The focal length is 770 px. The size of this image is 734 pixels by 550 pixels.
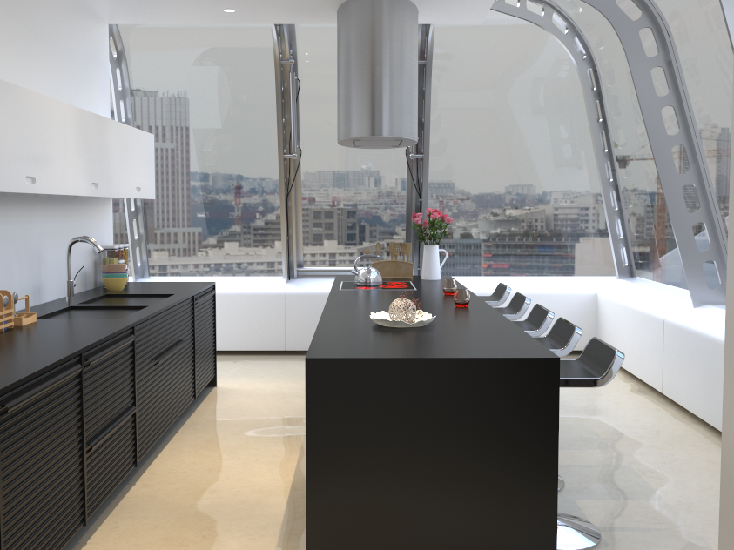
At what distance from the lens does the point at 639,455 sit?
455 centimetres

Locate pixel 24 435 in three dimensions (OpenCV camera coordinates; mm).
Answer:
(-1207, 566, 2733)

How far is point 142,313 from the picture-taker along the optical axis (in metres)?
4.33

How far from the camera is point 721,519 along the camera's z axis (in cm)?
262

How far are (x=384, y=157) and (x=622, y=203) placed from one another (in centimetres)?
242

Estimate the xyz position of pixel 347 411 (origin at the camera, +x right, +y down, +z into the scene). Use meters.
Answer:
(-0.08, 0.54, 3.07)

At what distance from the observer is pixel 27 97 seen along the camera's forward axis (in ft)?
12.5

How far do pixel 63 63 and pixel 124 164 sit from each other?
2.50ft

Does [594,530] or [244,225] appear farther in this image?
[244,225]

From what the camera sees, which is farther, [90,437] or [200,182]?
[200,182]

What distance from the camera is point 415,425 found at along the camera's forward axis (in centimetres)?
307

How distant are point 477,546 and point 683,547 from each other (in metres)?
0.93

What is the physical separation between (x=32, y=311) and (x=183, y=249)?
3.54m

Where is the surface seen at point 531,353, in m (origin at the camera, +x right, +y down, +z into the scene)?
(0.67, 0.32, 3.14)

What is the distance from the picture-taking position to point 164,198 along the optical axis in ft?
25.4

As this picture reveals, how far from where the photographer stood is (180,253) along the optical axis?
7.97 meters

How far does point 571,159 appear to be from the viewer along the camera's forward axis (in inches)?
300

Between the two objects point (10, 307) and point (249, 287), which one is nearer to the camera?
point (10, 307)

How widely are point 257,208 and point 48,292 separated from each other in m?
3.13

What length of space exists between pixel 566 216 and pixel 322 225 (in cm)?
248

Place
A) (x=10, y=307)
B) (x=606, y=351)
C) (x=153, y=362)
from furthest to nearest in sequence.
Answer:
(x=153, y=362) > (x=10, y=307) > (x=606, y=351)

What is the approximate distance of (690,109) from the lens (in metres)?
5.56

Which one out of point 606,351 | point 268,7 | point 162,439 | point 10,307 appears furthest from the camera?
point 268,7
